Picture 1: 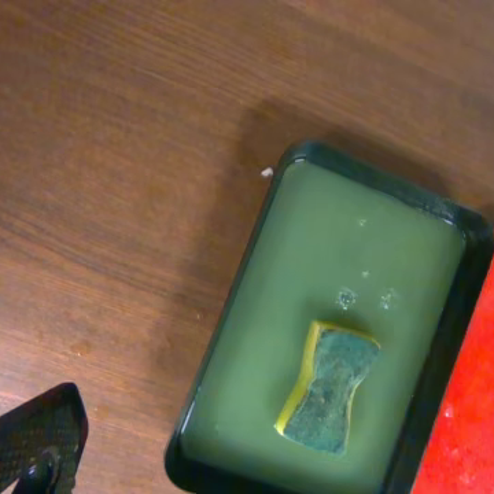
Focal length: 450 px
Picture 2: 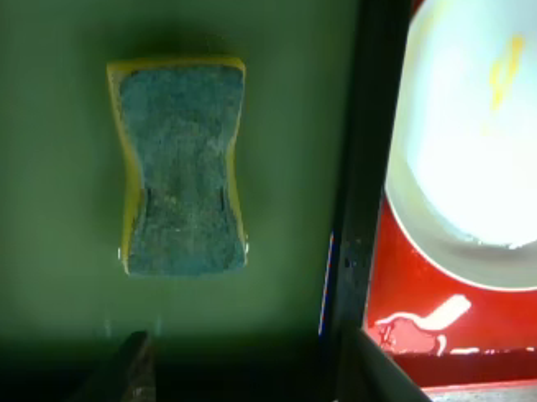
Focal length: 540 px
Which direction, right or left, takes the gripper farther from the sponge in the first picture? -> left
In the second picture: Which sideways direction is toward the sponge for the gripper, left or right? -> left
